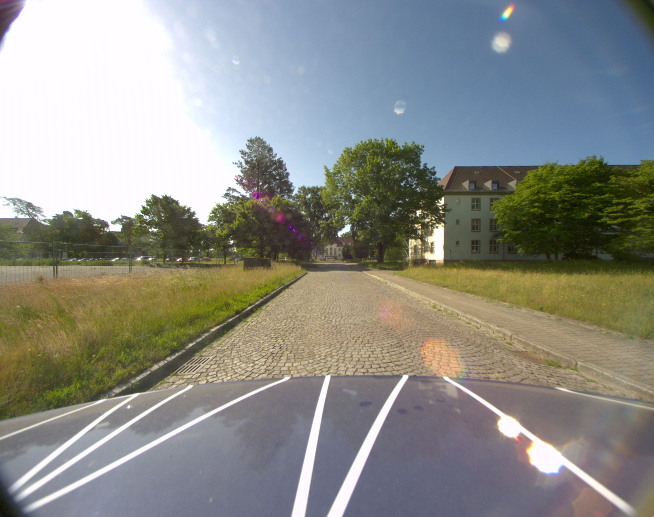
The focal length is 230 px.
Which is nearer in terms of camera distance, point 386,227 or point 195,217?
point 386,227

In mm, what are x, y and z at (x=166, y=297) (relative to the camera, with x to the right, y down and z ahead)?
(-4069, 907, 5775)

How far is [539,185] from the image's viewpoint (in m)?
27.0

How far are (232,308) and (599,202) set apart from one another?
3750cm

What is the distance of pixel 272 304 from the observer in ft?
28.8

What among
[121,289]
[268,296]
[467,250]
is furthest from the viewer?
[467,250]

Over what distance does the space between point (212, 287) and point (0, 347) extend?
5379 millimetres

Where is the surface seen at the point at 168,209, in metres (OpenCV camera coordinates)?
(-24.81, -7.92, 35.69)

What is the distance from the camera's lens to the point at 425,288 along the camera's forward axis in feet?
39.1

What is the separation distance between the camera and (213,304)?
6.89m

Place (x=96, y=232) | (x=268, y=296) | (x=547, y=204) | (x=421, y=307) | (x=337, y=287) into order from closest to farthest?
(x=421, y=307)
(x=268, y=296)
(x=337, y=287)
(x=547, y=204)
(x=96, y=232)

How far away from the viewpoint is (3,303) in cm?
446

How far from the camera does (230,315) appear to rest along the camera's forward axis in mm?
6198

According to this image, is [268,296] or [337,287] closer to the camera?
[268,296]

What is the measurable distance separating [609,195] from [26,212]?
134175 mm

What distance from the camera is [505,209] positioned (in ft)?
99.3

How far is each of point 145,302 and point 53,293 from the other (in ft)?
9.48

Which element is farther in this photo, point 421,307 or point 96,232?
point 96,232

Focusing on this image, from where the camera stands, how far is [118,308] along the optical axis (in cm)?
502

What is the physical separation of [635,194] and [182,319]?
146 ft

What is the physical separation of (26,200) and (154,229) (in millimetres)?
80136

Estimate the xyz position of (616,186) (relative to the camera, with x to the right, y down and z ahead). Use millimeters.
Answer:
(33085, -8497, 26387)

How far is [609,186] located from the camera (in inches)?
905
